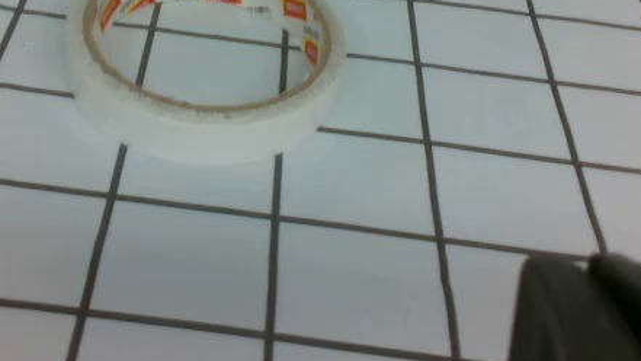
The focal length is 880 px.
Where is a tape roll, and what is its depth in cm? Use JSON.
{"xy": [179, 130], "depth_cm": 28.2}
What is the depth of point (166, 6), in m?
0.349
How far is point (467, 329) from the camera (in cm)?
25.6
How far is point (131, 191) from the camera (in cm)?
27.8
